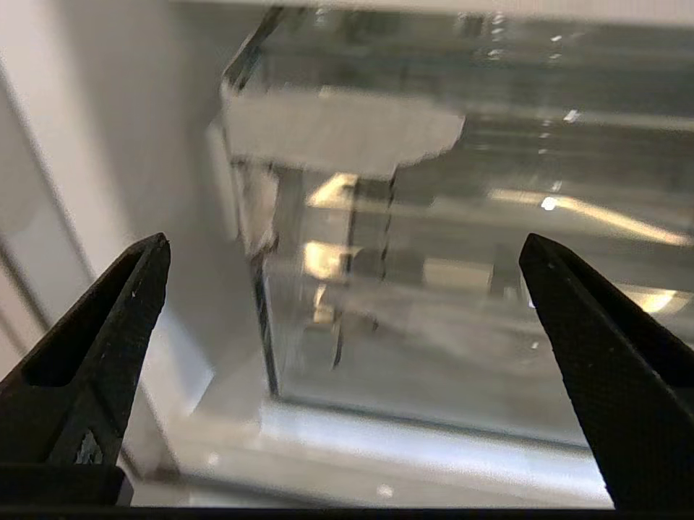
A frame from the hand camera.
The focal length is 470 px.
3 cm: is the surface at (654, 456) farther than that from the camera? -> yes
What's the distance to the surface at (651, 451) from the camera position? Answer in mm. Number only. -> 83
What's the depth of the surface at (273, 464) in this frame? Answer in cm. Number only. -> 21.8
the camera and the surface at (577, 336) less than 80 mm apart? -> no
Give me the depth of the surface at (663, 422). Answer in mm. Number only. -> 81
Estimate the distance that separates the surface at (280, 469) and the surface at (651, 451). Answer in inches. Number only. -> 6.8
